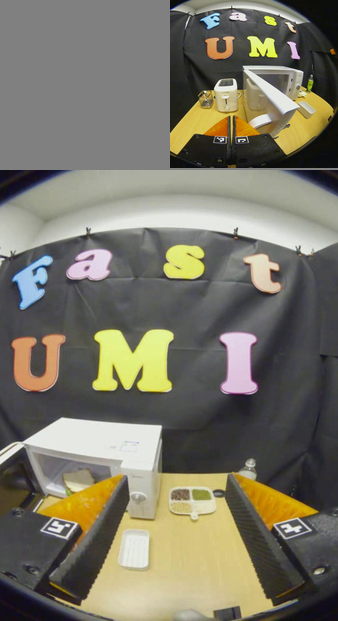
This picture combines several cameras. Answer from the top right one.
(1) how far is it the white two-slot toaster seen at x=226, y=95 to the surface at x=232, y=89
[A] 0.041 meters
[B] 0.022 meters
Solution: [A]
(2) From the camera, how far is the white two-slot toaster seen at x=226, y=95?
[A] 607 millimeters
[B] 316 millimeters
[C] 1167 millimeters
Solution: [B]
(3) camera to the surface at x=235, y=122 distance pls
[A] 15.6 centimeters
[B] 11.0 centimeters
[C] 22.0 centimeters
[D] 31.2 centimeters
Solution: [B]
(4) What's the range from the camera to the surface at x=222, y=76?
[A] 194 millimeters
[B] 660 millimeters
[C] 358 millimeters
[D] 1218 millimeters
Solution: [B]
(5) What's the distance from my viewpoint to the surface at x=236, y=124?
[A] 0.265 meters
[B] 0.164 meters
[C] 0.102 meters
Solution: [C]
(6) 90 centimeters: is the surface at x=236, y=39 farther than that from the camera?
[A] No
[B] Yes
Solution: [A]
